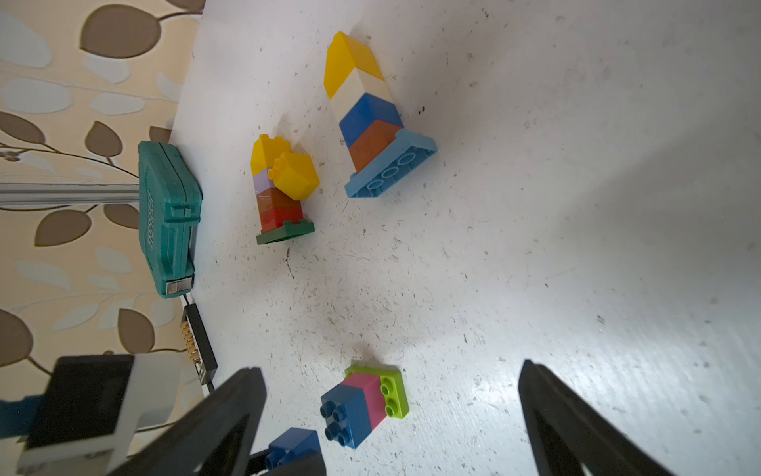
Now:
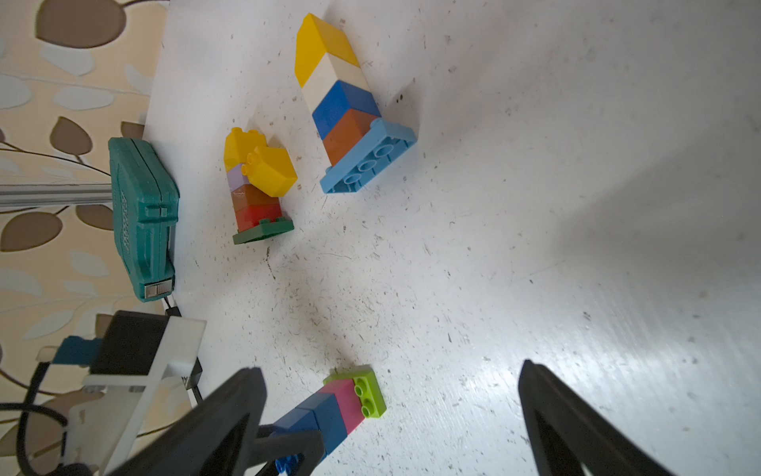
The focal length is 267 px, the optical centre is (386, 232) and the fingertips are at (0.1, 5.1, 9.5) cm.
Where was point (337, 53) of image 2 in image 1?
[364, 68]
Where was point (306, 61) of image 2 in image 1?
[336, 75]
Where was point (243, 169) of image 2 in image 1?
[269, 174]
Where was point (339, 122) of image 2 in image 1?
[365, 132]
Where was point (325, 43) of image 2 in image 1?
[354, 59]
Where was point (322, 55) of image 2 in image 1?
[351, 69]
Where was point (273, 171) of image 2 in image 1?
[298, 176]
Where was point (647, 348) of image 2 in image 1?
[659, 351]
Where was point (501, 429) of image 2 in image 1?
[514, 428]
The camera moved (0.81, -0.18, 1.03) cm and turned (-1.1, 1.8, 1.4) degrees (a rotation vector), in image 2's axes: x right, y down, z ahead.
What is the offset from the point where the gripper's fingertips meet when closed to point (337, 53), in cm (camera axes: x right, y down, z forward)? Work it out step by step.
Same point in image 1: (364, 68)
Lens distortion: small
Corrected for the turn = (364, 68) rotated by (1.1, -1.8, -1.4) degrees = (351, 61)
Parallax in x = 351 − 337 = 14 px
Pixels from centre = 351 − 386 = -35 px
Depth = (focal length × move right − pixels from centre × move ahead) / parallax = (267 × 0.81 − (-35) × 1.03) / 14 = (216.27 − (-36.05)) / 14 = 252.32 / 14 = 18.0 cm
Right of the camera ≈ -3.4 cm
Down from the camera ≈ -11.3 cm
Offset = (right, down, depth) − fingertips = (-3.4, -11.3, 18.0) − (0.1, 5.1, 9.5) = (-3.5, -16.4, 8.5) cm
If I closed now, would that point be between the fingertips? no
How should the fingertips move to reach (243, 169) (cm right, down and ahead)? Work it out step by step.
Same point in image 1: (269, 174)
Lens distortion: small
Corrected for the turn = (269, 174) rotated by (1.1, -1.8, -1.4) degrees = (257, 171)
Parallax in x = 257 − 243 = 14 px
Pixels from centre = 257 − 386 = -129 px
Depth = (focal length × move right − pixels from centre × move ahead) / parallax = (267 × 0.81 − (-129) × 1.03) / 14 = (216.27 − (-132.87)) / 14 = 349.14 / 14 = 24.9 cm
Right of the camera ≈ -13.4 cm
Down from the camera ≈ -5.5 cm
Offset = (right, down, depth) − fingertips = (-13.4, -5.5, 24.9) − (0.1, 5.1, 9.5) = (-13.5, -10.6, 15.4) cm
If I closed now, would that point be between the fingertips? no
